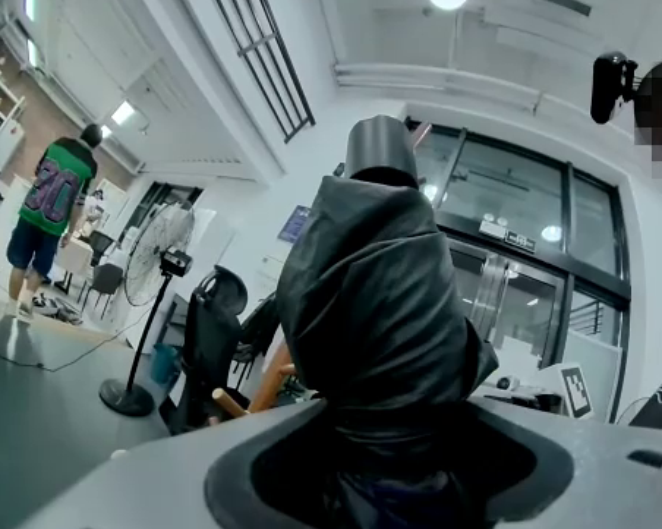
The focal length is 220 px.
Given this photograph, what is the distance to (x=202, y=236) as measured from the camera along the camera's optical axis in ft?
7.603

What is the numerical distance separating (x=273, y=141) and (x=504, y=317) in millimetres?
3126

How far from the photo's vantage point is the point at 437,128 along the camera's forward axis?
2.942m

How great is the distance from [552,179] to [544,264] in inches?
63.15

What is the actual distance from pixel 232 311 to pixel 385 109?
3.351 meters

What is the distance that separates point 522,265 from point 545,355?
91.0 centimetres

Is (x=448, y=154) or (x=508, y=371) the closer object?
(x=508, y=371)

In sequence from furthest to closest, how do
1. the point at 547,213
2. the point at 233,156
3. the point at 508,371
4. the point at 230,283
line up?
the point at 233,156, the point at 547,213, the point at 508,371, the point at 230,283

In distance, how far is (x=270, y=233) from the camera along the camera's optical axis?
95.81 inches

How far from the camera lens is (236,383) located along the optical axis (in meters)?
1.818

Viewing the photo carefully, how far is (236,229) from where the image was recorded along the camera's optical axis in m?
2.682

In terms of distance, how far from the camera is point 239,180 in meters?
3.135

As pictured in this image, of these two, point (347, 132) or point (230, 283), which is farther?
point (347, 132)

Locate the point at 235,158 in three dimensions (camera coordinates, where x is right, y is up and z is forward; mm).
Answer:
(-1435, 1537, 3157)

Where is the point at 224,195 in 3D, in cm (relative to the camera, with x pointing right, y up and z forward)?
(-151.1, 97.5, 310.3)

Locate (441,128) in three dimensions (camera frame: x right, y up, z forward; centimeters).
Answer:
(157.6, 217.2, 289.9)

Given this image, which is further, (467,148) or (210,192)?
(210,192)

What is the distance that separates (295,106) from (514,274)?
3.430 m

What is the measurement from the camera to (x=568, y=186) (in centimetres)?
177.3

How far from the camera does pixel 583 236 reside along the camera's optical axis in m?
1.581

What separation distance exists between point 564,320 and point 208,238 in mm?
3684

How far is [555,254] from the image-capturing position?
1522mm

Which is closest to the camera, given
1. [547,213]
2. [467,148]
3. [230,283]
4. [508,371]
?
[230,283]
